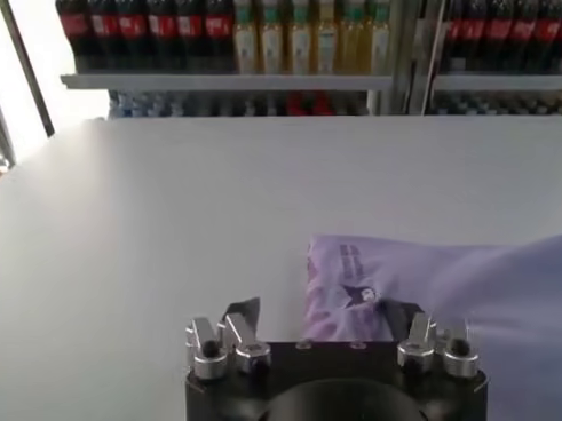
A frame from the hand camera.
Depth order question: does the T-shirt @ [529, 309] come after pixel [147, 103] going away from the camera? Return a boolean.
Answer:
false
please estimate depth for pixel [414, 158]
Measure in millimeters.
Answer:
Pixel [414, 158] sits about 453 millimeters away.
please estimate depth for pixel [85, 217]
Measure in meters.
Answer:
Approximately 0.350 meters.
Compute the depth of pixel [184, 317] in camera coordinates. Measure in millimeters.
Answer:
It's 254 millimeters away.
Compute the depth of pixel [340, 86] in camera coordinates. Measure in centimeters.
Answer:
I'd say 103.0 centimeters.
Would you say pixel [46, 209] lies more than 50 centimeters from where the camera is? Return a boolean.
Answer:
false
